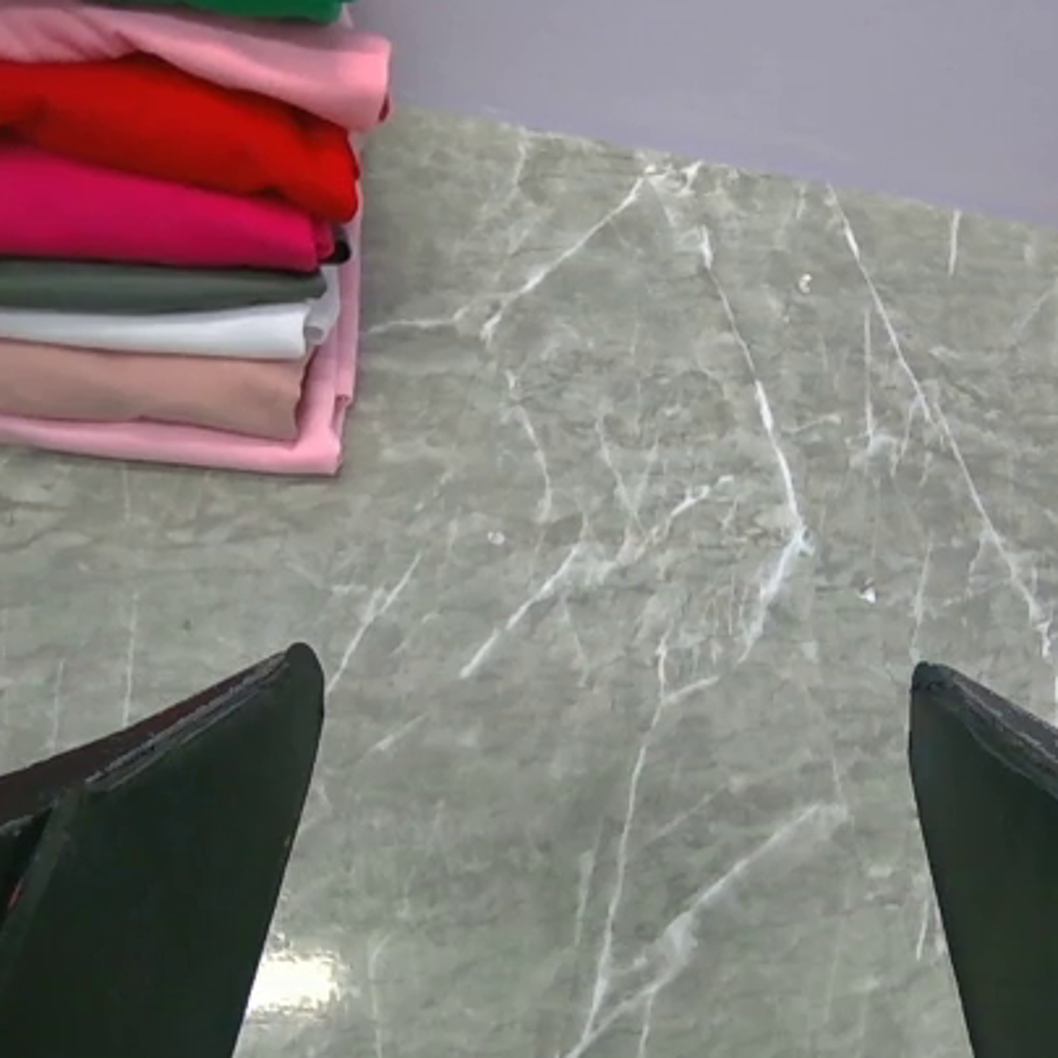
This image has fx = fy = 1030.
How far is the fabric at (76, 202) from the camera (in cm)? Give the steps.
Real size ≈ 3.1 cm
Endpoints: (74, 257), (79, 163)
Apparent size = √((79 − 74)² + (257 − 163)²) = 94 px
Distance = focal length × real size ÷ apparent size = 1030 × 3.1 ÷ 94 = 34.0 cm
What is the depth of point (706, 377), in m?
0.526
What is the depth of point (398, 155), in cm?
53.9
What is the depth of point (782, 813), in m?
0.419
